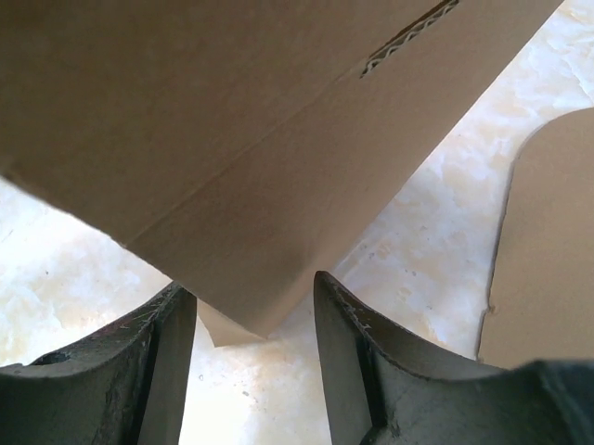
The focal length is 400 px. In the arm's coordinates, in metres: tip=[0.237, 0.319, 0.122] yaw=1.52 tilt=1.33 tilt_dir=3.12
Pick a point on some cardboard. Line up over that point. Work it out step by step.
Cardboard: at (576, 277)
Going straight down, the gripper lands at: (278, 336)
Error right in the image: about 0.178 m
Error up in the image: about 0.028 m
Image right, in the arm's axes = (cos(yaw), sin(yaw)) = (cos(1.52), sin(1.52)) = (0.051, 0.999)
Image up, in the arm's axes = (-sin(yaw), cos(yaw)) = (-0.999, 0.051)
Move = error right * image right + error up * image up = 0.178 * (0.051, 0.999) + 0.028 * (-0.999, 0.051) = (-0.019, 0.179) m
Goal = tip + move = (0.237, 0.319) + (-0.019, 0.179) = (0.218, 0.498) m
Length of the move = sqrt((-0.019)^2 + 0.179^2) = 0.180 m
Lined up already (within 0.02 m)? 0.180 >= 0.02, so no
